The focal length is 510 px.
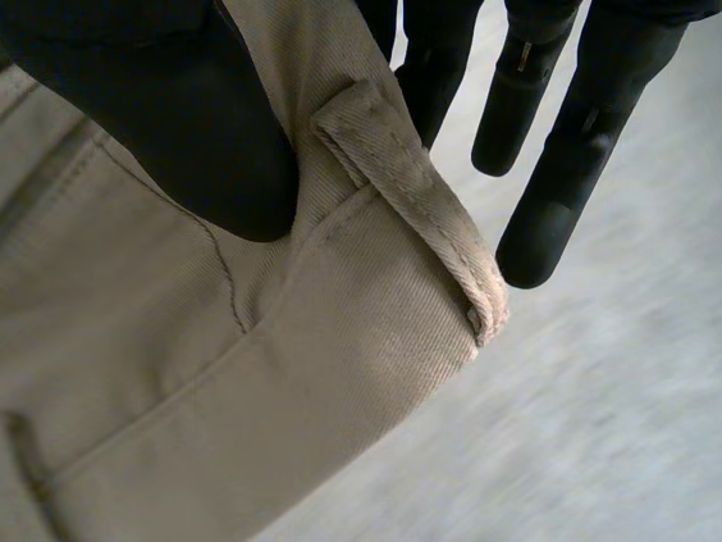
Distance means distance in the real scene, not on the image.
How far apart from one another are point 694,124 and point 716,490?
0.609 metres

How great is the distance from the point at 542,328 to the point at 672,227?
13.07 inches

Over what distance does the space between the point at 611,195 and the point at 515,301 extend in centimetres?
26.6

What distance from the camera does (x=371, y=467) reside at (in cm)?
56.9

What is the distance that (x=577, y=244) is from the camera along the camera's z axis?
0.735m

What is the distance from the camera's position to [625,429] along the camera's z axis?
69.6 cm

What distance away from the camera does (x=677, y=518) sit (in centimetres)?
69.7

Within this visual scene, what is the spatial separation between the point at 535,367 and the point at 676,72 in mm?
634

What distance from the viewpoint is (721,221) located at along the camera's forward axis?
85.6 centimetres

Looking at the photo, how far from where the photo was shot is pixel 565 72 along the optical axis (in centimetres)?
77.9

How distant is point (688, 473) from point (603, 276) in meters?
0.312

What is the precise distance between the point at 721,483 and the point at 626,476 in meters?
0.183

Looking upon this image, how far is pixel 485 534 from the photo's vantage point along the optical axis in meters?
0.598

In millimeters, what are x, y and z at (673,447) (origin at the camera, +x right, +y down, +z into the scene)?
(458, 258, 720)

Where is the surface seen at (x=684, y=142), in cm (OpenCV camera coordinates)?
(56.6, -22.4, 86.3)

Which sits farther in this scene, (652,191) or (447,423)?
(652,191)

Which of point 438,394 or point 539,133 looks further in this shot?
point 539,133

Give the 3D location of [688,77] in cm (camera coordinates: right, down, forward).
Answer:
(59.7, -35.3, 89.9)

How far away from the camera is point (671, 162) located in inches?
33.17

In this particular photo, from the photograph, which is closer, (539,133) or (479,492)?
(479,492)

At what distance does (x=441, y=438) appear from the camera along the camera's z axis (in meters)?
0.603
